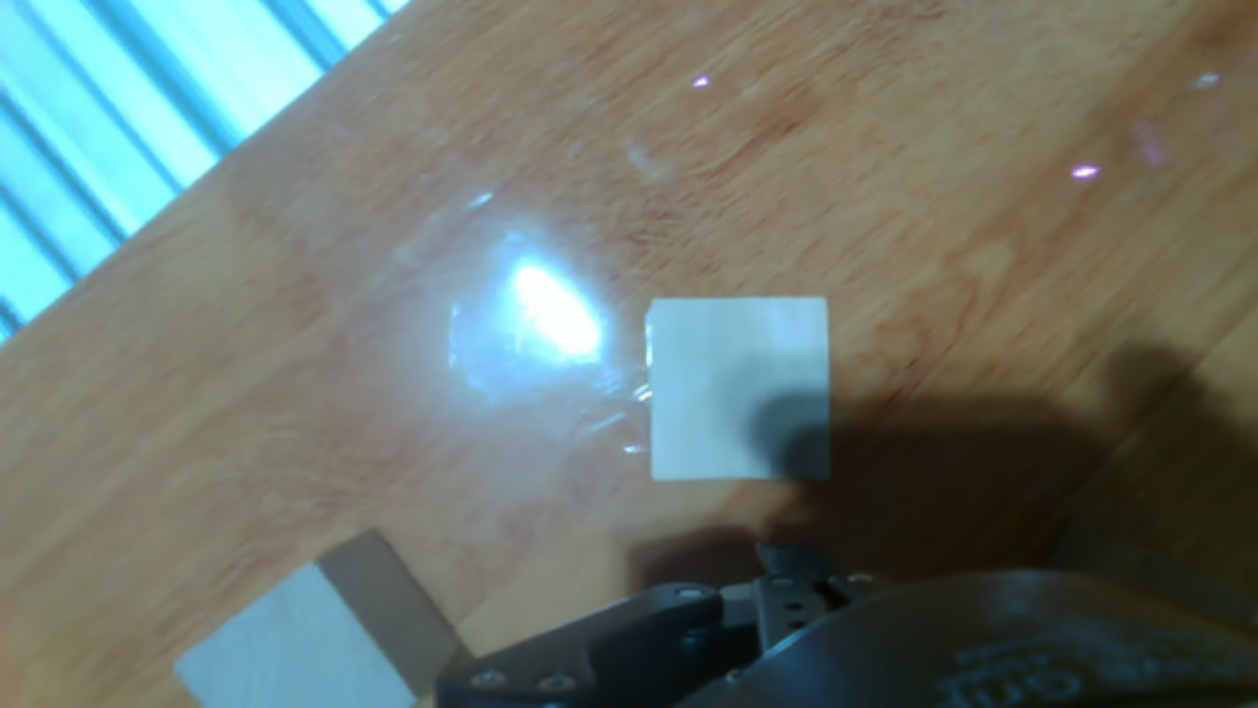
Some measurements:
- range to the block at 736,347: 0.24 metres.
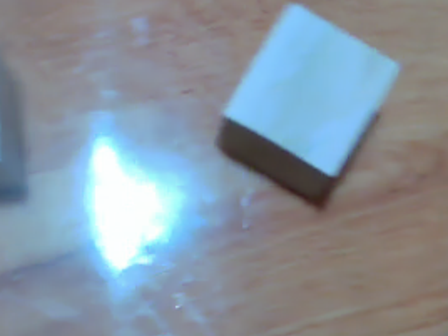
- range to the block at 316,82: 0.29 metres.
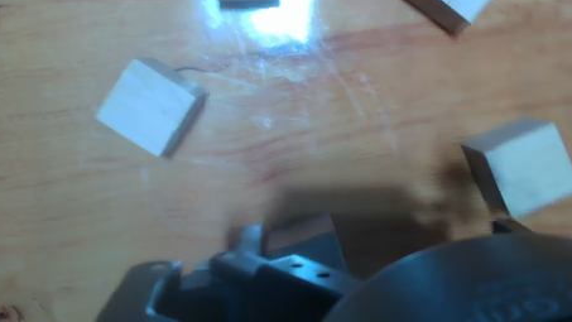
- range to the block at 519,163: 0.38 metres.
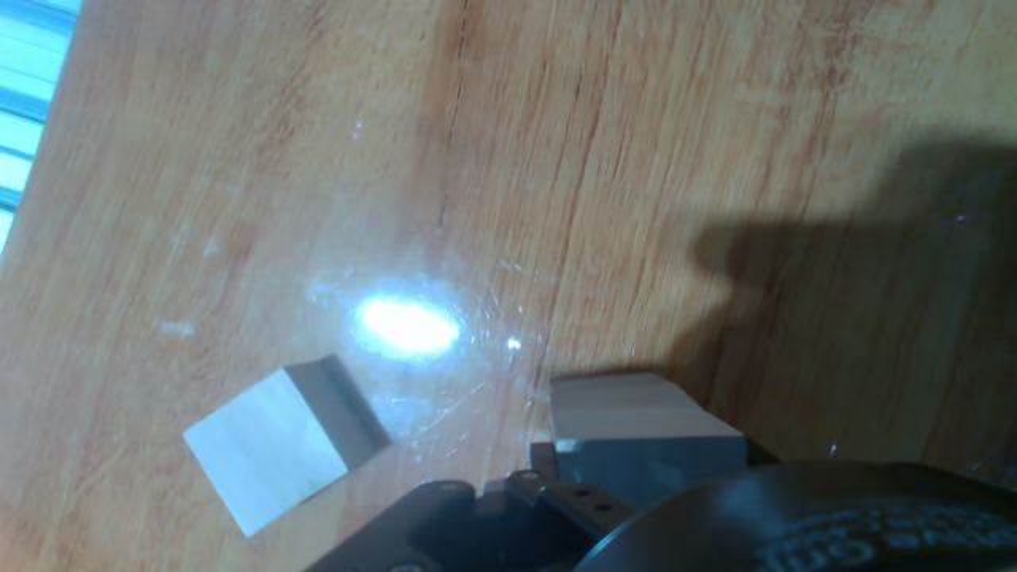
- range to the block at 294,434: 0.29 metres.
